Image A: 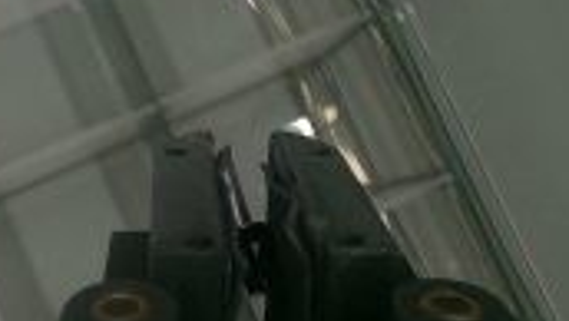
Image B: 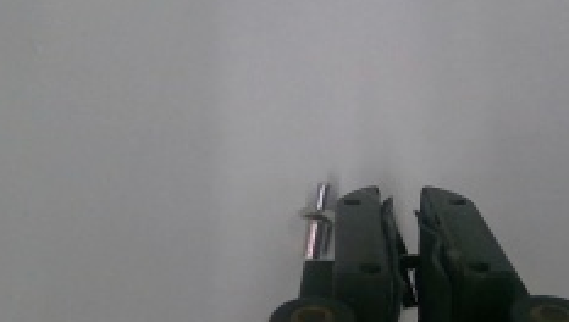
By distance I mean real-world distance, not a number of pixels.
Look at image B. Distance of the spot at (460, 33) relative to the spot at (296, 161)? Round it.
about 5 cm

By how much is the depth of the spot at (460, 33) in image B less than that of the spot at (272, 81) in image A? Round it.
10 cm

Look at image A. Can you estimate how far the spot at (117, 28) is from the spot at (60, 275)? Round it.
about 8 cm

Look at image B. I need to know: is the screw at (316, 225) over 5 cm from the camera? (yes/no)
yes

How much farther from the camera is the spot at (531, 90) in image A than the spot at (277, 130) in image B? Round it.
12 cm

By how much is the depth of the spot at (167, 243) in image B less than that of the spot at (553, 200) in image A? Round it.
11 cm

